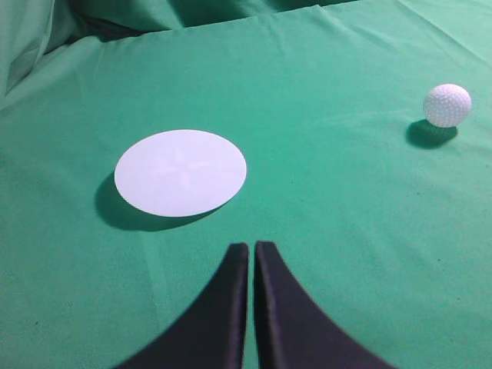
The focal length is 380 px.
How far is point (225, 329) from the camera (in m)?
0.071
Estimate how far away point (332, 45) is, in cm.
42.4
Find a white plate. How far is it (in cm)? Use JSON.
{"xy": [183, 172], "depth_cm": 28.0}
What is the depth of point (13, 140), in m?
0.345
